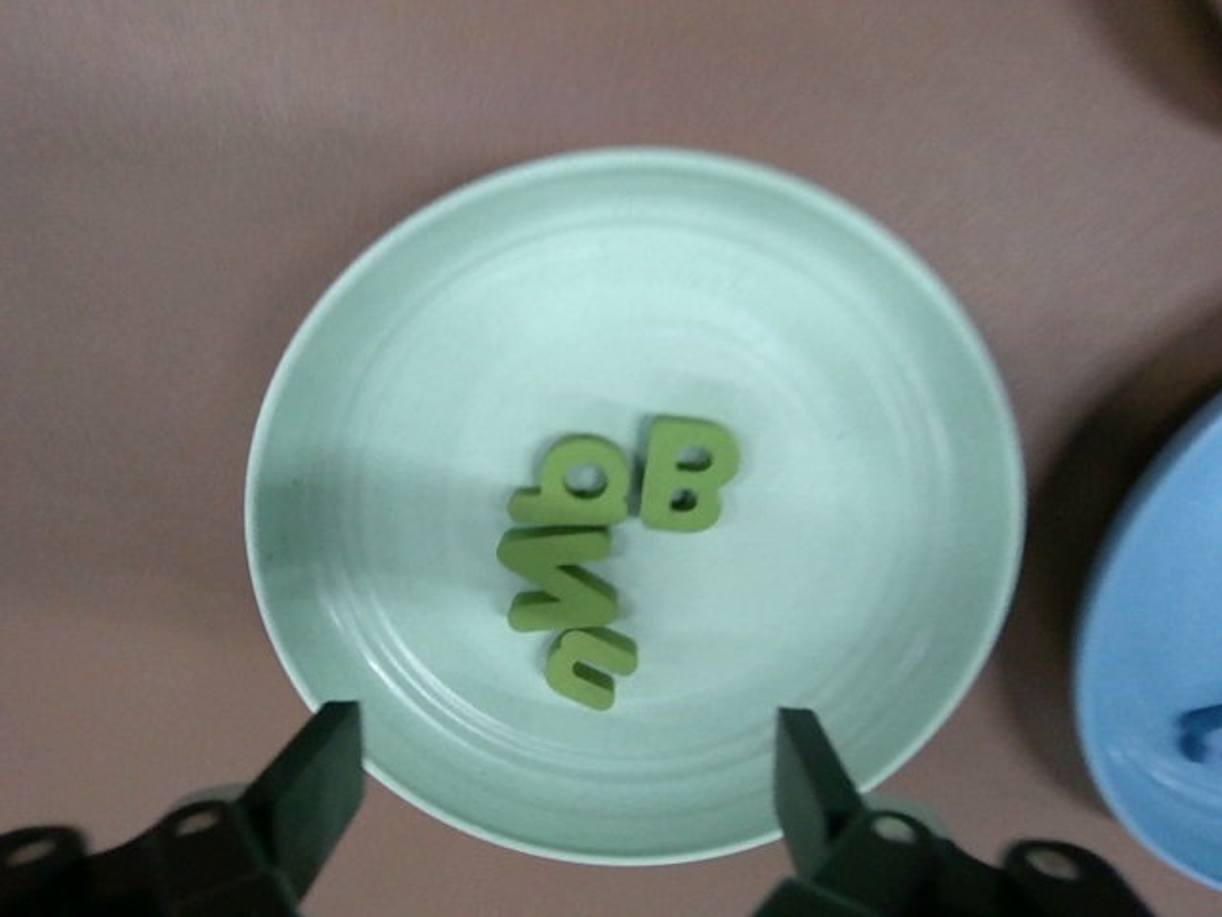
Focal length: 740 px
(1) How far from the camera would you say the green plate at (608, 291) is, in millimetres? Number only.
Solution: 187
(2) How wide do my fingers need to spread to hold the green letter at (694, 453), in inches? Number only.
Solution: 0.9
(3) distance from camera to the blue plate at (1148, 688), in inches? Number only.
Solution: 8.8
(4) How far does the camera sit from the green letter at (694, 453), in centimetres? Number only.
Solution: 20.1
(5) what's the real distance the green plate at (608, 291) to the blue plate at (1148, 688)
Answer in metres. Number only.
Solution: 0.201
